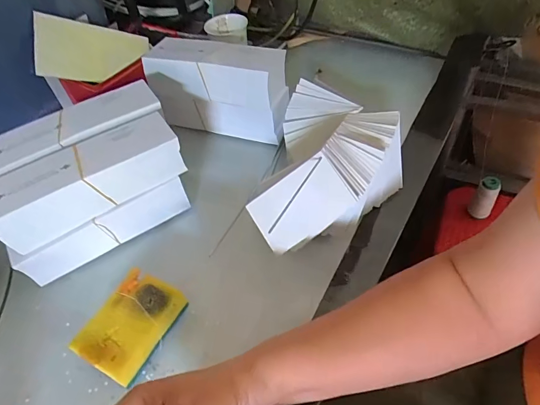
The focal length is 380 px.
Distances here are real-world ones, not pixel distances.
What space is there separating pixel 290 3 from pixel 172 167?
1.599 ft

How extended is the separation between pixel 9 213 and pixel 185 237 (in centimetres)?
19.7

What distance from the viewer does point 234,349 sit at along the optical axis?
1.432ft

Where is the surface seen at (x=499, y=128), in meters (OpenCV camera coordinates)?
(0.518, -0.167, 0.849)

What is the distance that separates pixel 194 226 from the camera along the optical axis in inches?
19.91

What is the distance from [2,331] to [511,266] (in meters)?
0.491

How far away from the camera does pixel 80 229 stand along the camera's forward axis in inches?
16.76

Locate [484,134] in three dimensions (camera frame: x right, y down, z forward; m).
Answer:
(0.516, -0.164, 0.905)

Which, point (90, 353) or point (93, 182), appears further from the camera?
point (93, 182)

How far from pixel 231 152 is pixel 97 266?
0.831 ft

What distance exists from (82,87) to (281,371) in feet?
1.818

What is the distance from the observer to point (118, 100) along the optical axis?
462 mm

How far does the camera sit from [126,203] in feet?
1.451

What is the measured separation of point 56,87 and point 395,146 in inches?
22.69

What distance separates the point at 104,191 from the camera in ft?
1.352

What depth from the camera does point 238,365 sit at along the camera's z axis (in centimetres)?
27.6

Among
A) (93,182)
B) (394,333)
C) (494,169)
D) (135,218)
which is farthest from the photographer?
(494,169)

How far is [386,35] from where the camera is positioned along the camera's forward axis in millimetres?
671

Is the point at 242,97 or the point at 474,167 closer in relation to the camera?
the point at 242,97

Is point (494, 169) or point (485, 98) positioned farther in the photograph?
point (494, 169)

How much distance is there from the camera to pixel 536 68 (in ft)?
2.402

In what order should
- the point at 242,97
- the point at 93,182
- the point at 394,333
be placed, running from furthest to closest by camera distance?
the point at 242,97, the point at 93,182, the point at 394,333

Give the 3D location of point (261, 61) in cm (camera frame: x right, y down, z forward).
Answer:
(-1.2, -20.3, 54.0)
